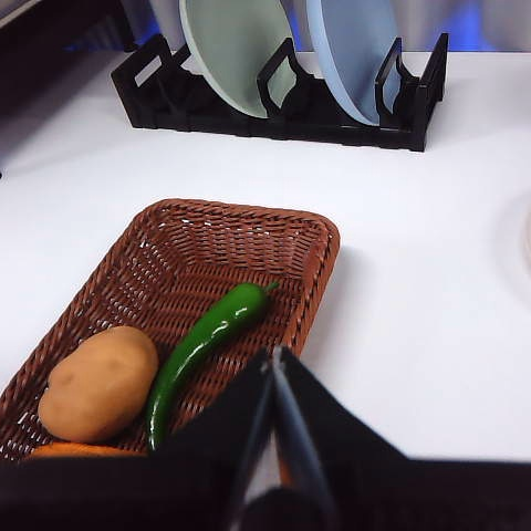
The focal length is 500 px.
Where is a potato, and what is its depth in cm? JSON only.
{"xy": [97, 383], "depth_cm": 34.0}
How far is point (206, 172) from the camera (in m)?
0.612
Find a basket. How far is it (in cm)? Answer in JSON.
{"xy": [189, 249], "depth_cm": 48.2}
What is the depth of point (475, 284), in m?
0.429
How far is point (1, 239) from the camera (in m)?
0.584
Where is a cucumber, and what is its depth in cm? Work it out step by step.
Position in the image: (201, 352)
Endpoints: (146, 422), (254, 284)
Size in the image = sqrt((254 - 146)^2 + (422 - 284)^2) = 175 px
True size ≈ 13.2 cm
Depth = focal length * true size / size in the image = 500 * 13.2 / 175 = 37.7 cm
